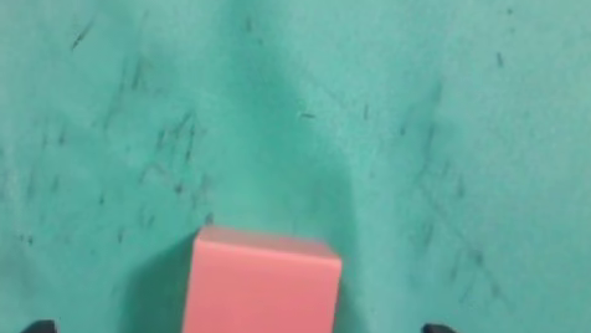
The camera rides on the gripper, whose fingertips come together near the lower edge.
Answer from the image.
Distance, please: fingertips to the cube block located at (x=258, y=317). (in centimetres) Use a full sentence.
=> The separation between the fingertips and the cube block located at (x=258, y=317) measures 0.5 cm.
